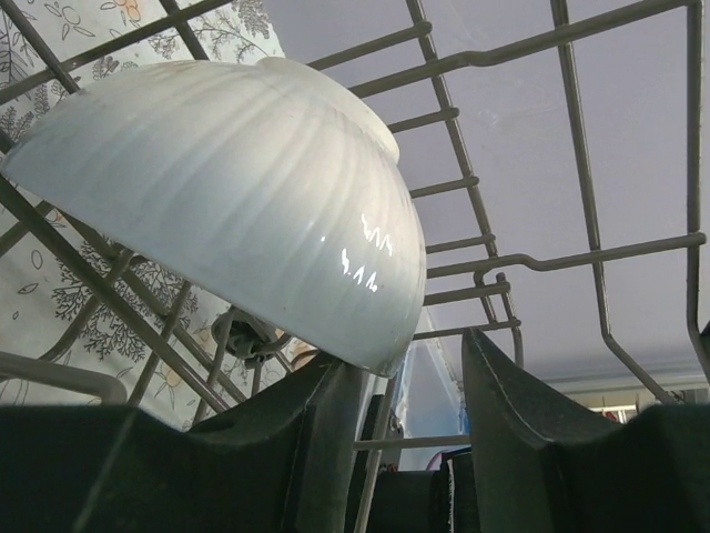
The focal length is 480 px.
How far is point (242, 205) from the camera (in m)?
0.093
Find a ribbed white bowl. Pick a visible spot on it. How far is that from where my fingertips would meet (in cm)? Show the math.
Where the fingertips would meet: pixel (413, 332), depth: about 14.9 cm
Ribbed white bowl: pixel (220, 161), depth: about 9.3 cm
Forward = object depth - fingertip depth = 9.3 - 14.9 = -5.6 cm
Right of the fingertips: about -3.7 cm
Down from the fingertips: about -4.0 cm
Straight-line distance = sqrt(forward^2 + right^2 + down^2) = sqrt((-5.6)^2 + (-3.7)^2 + (-4.0)^2) = 7.8 cm
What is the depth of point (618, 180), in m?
0.525
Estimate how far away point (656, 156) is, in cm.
50.1
